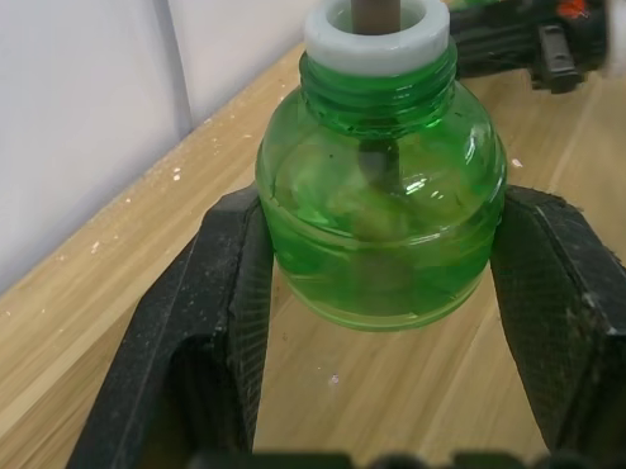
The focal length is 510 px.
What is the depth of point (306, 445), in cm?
19.4
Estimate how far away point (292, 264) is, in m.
0.088
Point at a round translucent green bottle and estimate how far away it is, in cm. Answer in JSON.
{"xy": [382, 157], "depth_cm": 7.5}
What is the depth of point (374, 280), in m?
0.082
